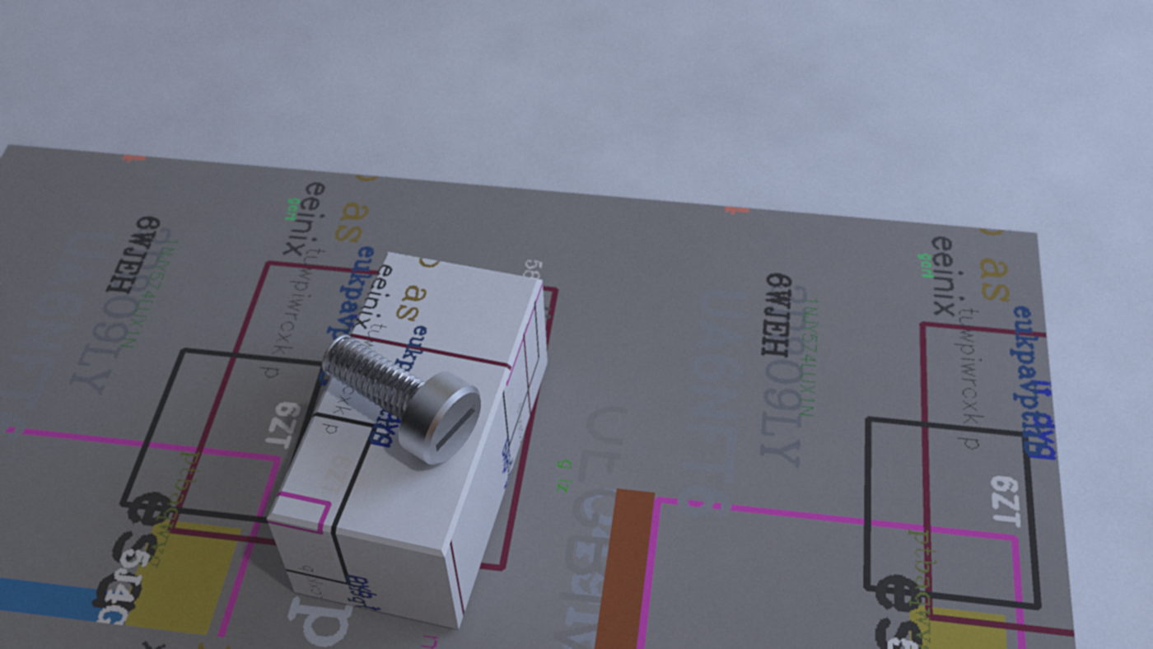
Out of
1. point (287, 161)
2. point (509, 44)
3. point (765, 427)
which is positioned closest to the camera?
point (765, 427)

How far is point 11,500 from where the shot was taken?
26.8cm

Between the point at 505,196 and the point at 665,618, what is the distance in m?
0.111

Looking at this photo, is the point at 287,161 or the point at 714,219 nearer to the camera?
the point at 714,219

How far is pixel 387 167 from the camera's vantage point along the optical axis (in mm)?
367

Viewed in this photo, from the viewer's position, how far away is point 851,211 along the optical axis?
35.4 centimetres

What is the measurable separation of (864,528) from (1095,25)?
208 mm

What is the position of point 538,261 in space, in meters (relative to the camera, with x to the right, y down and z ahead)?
(-0.008, -0.014, 0.304)

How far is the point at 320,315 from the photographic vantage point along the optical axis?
0.296 m

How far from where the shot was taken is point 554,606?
0.252m

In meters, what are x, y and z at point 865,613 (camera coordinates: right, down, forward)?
(0.052, 0.052, 0.250)

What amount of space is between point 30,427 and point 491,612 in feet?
0.340

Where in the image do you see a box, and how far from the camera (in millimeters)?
(384, 495), 234 millimeters

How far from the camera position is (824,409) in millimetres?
278

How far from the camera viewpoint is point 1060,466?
0.305 m

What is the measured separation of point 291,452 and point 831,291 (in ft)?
0.388

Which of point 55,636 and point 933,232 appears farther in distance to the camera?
point 933,232

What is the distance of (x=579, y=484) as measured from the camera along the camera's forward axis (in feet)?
0.878
